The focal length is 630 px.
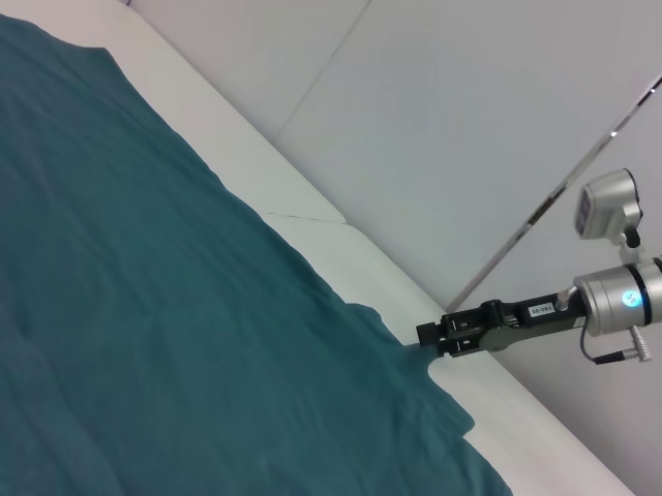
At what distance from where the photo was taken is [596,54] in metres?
0.741

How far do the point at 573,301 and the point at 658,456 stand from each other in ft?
1.066

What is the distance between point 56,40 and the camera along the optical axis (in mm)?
675

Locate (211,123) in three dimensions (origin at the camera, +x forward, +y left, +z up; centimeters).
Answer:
(83.8, 14.9, 17.1)

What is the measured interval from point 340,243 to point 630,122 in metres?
0.364

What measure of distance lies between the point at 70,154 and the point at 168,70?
457mm

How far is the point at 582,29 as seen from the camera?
0.746 metres

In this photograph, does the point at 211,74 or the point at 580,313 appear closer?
the point at 580,313

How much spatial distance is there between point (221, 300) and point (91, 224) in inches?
4.14

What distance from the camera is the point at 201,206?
586 millimetres

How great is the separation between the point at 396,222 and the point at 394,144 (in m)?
0.109

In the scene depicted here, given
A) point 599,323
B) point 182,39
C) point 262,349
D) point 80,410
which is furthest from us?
point 182,39

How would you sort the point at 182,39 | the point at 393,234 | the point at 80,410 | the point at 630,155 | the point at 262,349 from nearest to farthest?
1. the point at 80,410
2. the point at 262,349
3. the point at 630,155
4. the point at 393,234
5. the point at 182,39

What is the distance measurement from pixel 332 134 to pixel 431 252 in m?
0.228

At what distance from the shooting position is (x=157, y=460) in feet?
0.992

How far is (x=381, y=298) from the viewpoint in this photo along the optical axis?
28.09 inches

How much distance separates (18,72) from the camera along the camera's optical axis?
0.556m

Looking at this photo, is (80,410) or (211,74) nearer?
(80,410)

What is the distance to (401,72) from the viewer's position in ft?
2.824

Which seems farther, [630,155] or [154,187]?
[630,155]

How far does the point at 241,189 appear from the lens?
0.702m

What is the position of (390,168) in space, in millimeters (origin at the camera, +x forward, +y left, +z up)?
(882, -93, 116)

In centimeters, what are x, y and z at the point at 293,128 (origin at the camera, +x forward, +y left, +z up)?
(95.7, 4.7, 18.8)
